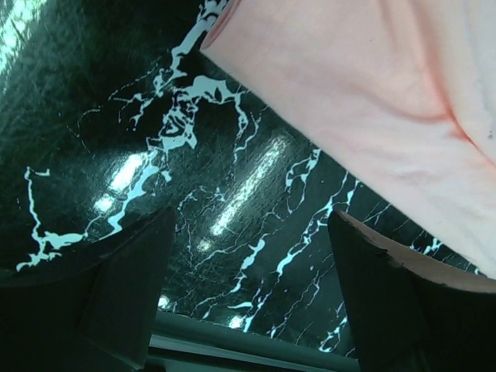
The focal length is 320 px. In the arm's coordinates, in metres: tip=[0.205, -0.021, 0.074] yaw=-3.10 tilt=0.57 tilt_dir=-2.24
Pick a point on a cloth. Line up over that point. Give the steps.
Cloth: at (392, 69)
Going straight down, the gripper lands at: (212, 166)
Gap right in the picture: about 0.125 m
Gap up in the picture: about 0.055 m
Picture right, in the arm's axes = (cos(yaw), sin(yaw)) = (cos(-3.10), sin(-3.10)) = (-0.999, -0.042)
Picture up, in the arm's axes = (-sin(yaw), cos(yaw)) = (0.042, -0.999)
Move = gap right * picture right + gap up * picture up = 0.125 * (-0.999, -0.042) + 0.055 * (0.042, -0.999) = (-0.123, -0.060) m
New position = tip + move = (0.205, -0.021) + (-0.123, -0.060) = (0.082, -0.081) m
Distance to move = sqrt((-0.123)^2 + (-0.060)^2) = 0.137 m
Lined up already (within 0.02 m)? 0.137 >= 0.02, so no
